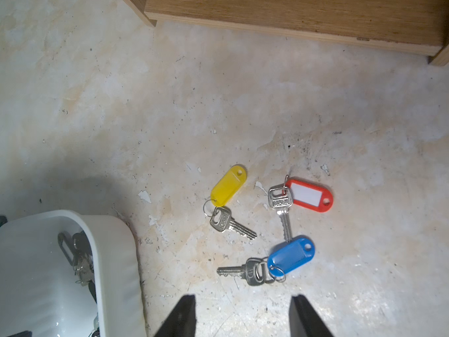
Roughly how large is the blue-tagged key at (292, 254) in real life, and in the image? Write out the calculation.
True span ≈ 4.8 cm
Endpoints: (269, 268), (313, 243)
Span in the image = √((313 - 269)² + (268 - 243)²) = 51 px
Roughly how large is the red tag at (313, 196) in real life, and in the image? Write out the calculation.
True span ≈ 3.9 cm
Endpoints: (291, 190), (332, 202)
Span in the image = √((332 - 291)² + (202 - 190)²) = 43 px
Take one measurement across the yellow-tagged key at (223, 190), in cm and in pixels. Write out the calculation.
True span ≈ 4.8 cm
Endpoints: (213, 203), (243, 168)
Span in the image = √((243 - 213)² + (203 - 168)²) = 46 px
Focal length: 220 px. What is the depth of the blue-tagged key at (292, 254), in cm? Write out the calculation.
Distance = focal length · true span / span in the image = 220 · 4.8 / 51 = 20.7 cm
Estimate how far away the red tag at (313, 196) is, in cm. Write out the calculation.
Distance = focal length · true span / span in the image = 220 · 3.9 / 43 = 20.0 cm
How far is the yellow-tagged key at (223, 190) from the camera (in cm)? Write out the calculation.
Distance = focal length · true span / span in the image = 220 · 4.8 / 46 = 23.0 cm
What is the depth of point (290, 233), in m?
0.219
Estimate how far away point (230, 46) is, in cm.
24.7
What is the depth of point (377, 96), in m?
0.204
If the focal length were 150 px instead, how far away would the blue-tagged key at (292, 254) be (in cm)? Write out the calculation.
Distance = focal length · true span / span in the image = 150 · 4.8 / 51 = 14.1 cm
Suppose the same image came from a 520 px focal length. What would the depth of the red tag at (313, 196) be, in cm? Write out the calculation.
Distance = focal length · true span / span in the image = 520 · 3.9 / 43 = 47.2 cm
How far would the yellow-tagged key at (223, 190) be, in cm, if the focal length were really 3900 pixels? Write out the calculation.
Distance = focal length · true span / span in the image = 3900 · 4.8 / 46 = 407.0 cm
